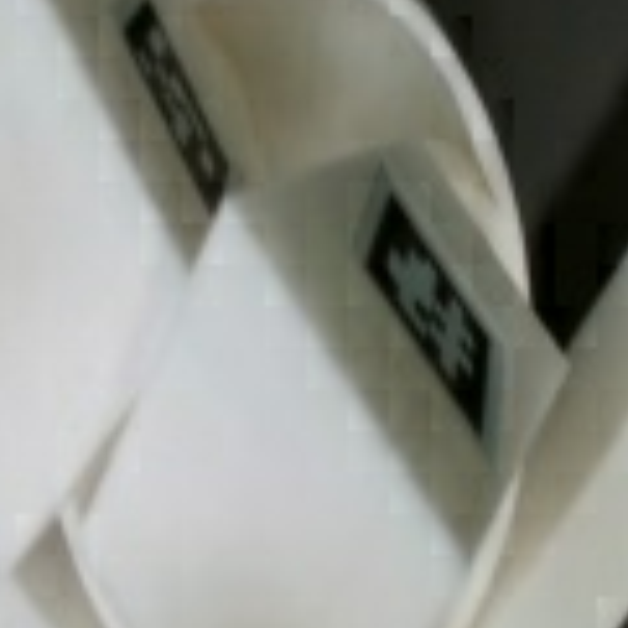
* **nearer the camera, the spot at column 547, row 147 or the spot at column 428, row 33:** spot at column 428, row 33
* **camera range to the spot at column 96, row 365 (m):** 0.10
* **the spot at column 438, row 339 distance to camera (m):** 0.11
